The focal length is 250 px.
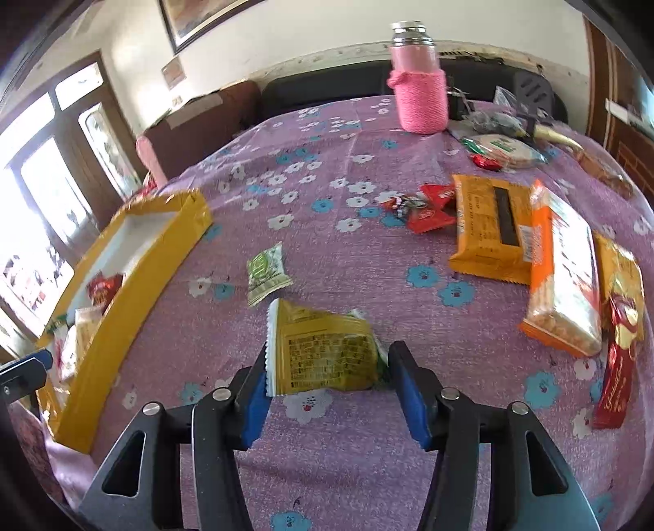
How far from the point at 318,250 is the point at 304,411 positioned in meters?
0.119

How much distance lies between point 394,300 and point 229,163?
395 mm

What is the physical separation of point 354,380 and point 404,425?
1.42 inches

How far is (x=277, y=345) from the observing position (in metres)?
0.099

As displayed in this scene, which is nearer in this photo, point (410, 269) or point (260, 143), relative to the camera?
point (410, 269)

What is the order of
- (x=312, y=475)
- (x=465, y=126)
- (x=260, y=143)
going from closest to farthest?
1. (x=312, y=475)
2. (x=465, y=126)
3. (x=260, y=143)

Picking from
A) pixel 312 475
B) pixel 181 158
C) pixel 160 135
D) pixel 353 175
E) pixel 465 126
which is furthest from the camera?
pixel 181 158

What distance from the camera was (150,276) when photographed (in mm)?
191

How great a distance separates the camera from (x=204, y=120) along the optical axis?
112.7 centimetres

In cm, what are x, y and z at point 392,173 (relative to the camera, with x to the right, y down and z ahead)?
(6.2, -11.5, 24.5)

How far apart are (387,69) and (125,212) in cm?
141.4

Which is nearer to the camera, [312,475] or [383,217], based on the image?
[312,475]

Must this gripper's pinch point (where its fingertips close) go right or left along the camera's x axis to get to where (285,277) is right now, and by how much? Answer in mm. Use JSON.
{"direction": "left", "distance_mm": 33}

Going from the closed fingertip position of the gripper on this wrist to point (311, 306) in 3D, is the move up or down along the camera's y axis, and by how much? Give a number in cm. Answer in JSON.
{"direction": "up", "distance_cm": 2.0}

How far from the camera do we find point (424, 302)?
0.481 ft

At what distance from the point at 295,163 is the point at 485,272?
267mm

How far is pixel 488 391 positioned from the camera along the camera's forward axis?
103 mm

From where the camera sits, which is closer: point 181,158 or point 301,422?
point 301,422

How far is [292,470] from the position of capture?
0.099m

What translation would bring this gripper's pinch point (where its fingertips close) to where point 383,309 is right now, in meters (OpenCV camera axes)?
(0.029, -0.019, 0.021)

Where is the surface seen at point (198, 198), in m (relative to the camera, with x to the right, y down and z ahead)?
(-0.150, -0.092, 0.239)

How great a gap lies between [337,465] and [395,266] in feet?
0.420

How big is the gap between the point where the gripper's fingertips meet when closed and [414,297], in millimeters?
59

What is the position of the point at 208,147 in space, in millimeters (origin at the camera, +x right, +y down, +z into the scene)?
(-759, -809, 1230)

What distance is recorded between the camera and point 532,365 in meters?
0.102

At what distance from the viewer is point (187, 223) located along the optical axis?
0.228 meters

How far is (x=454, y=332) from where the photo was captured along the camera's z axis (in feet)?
0.425
